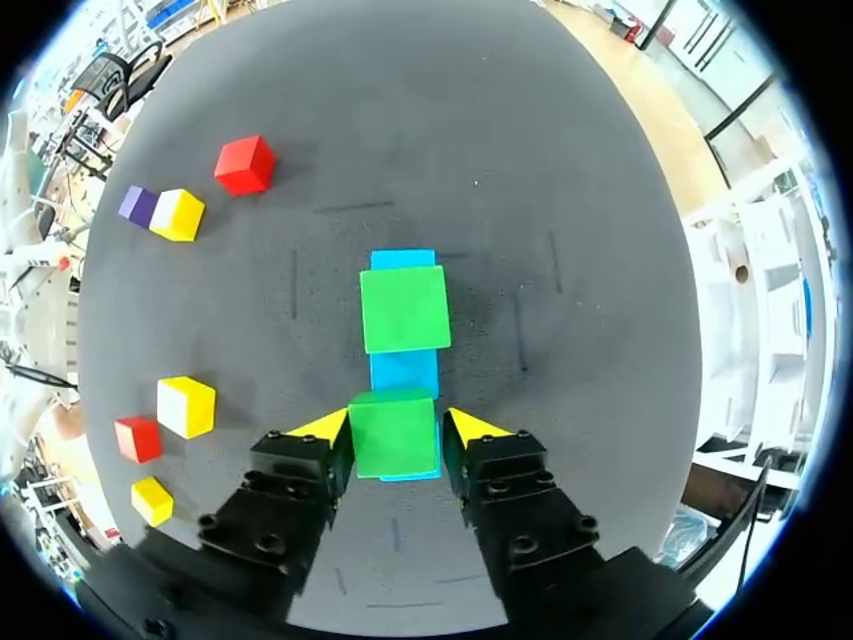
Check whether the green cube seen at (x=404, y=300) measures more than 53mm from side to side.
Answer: no
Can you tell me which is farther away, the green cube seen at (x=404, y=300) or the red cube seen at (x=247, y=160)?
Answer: red cube
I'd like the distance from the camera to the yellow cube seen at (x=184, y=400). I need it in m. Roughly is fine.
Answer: 0.12
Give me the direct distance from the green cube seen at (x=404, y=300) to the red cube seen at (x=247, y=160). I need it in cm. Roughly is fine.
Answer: 14
